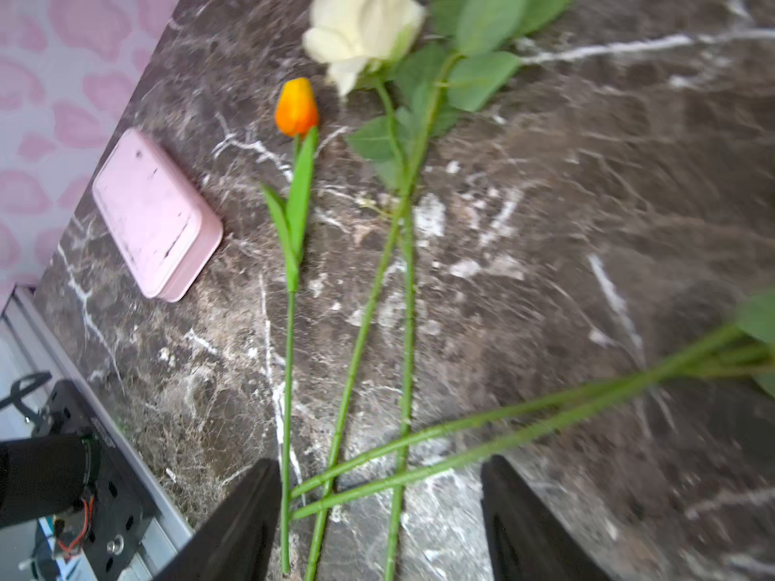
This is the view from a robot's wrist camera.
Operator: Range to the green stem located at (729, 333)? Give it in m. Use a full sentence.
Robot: Seen from the camera, the green stem located at (729, 333) lies at a depth of 0.150 m.
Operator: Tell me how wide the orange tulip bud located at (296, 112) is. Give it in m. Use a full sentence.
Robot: The physical width of the orange tulip bud located at (296, 112) comes out to 0.034 m.
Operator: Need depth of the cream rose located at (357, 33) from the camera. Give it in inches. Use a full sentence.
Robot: The cream rose located at (357, 33) is at a depth of 9.1 in.
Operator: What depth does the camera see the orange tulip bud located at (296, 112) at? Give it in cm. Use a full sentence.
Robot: The depth of the orange tulip bud located at (296, 112) is 26.3 cm.
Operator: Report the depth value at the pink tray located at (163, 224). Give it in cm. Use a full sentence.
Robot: From the lens, the pink tray located at (163, 224) is about 29.8 cm away.
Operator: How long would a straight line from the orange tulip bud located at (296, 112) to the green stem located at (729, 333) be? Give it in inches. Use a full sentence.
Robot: The distance of the orange tulip bud located at (296, 112) from the green stem located at (729, 333) is about 11.6 in.
